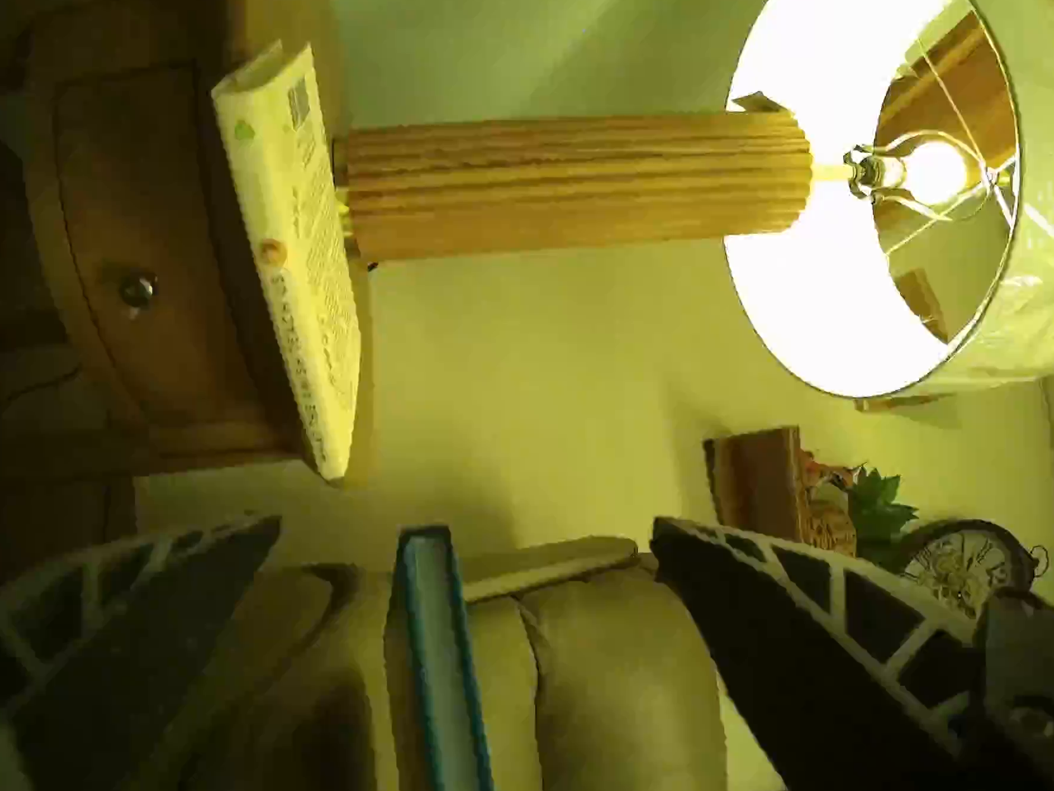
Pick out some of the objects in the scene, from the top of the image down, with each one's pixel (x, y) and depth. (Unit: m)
1. white book: [275, 142]; 0.203 m
2. green potted plant: [879, 520]; 1.150 m
3. round wall clock: [961, 561]; 1.237 m

